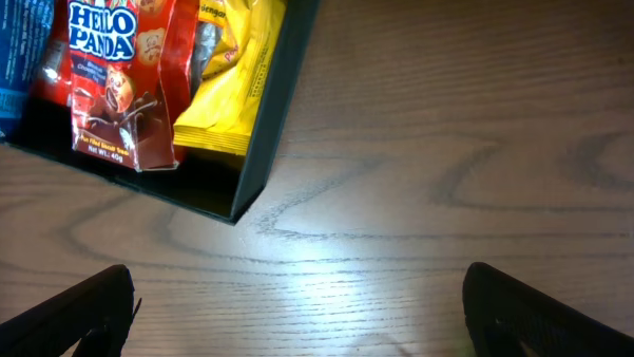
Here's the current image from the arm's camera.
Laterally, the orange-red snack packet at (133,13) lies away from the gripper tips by 84 mm to the left.
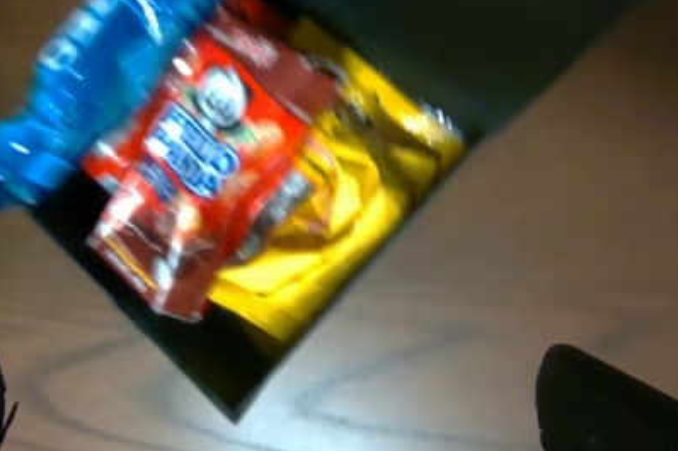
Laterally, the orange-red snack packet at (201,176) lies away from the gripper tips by 30 mm to the left.
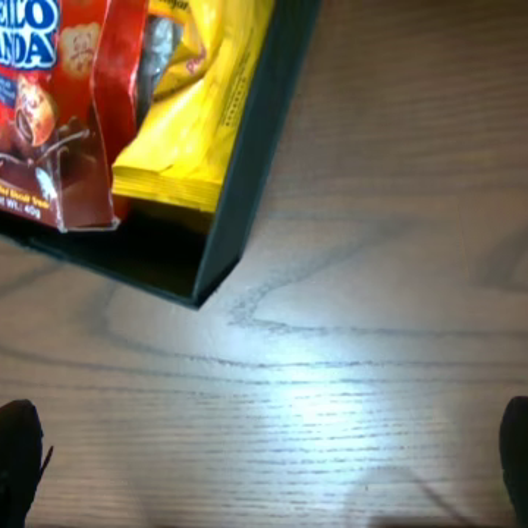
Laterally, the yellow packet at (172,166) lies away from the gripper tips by 37 mm to the left.
